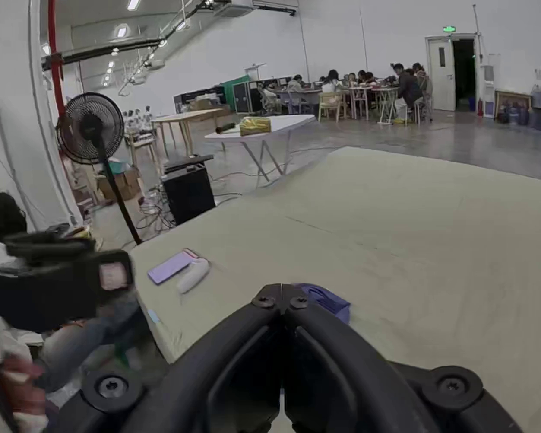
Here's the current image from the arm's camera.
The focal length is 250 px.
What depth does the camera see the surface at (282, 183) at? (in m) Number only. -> 1.20
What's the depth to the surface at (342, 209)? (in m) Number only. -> 0.90
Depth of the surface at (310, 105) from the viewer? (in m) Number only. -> 6.08
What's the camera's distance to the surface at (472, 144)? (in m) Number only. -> 2.78
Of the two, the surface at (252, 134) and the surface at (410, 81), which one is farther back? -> surface at (410, 81)
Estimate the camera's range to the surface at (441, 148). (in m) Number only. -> 2.79
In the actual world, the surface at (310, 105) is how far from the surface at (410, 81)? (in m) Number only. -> 2.95
